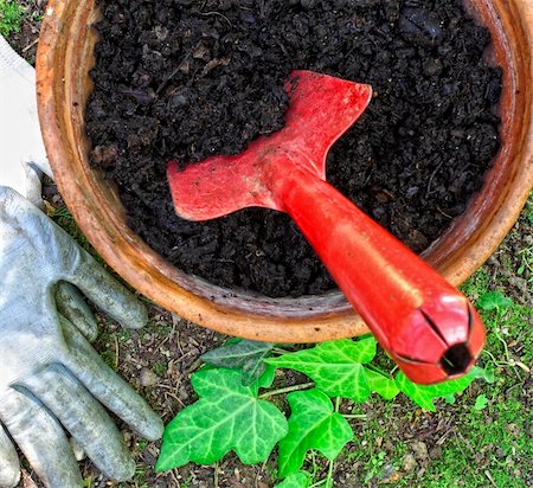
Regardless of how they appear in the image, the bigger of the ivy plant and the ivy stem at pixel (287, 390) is the ivy plant.
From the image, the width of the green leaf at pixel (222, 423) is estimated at 6.8 cm.
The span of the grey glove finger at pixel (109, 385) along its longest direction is 8.9 cm.
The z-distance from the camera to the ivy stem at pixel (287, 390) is 67.9 cm.
